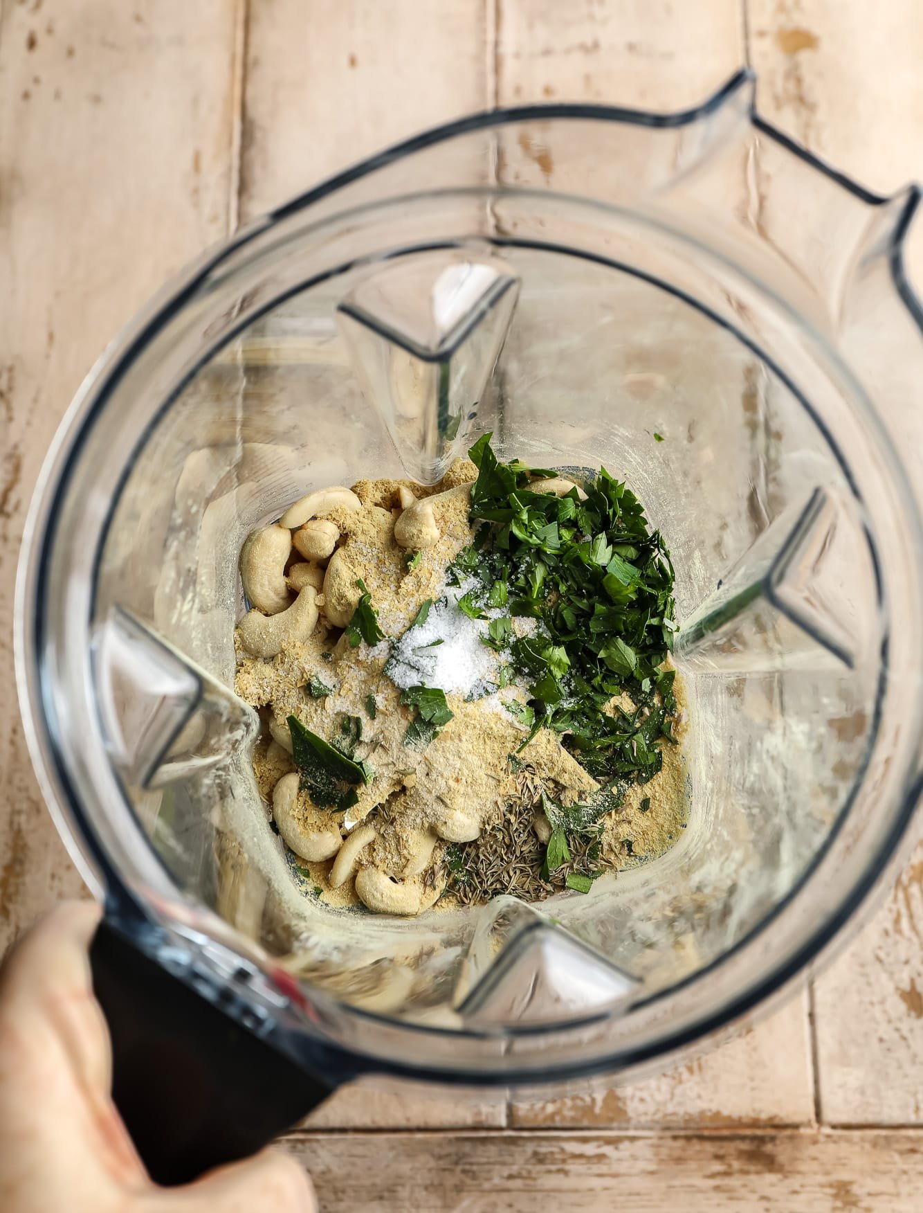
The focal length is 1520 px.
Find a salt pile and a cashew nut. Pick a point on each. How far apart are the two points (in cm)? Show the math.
Salt pile: pixel (445, 653), depth ≈ 36.0 cm
Cashew nut: pixel (266, 568), depth ≈ 36.3 cm
Gap in the image plane ≈ 4.7 cm
Depth gap = 36.3 − 36.0 = 0.3 cm
Total distance = √(gap in the image plane² + depth gap²) = √(4.7² + 0.3²) = 4.7 cm
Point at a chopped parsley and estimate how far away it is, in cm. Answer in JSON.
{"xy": [576, 611], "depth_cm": 36.6}
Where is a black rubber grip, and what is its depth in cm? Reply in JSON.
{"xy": [189, 1067], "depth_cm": 27.8}
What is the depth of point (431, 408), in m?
0.354
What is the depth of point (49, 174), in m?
0.418
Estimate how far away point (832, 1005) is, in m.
0.397
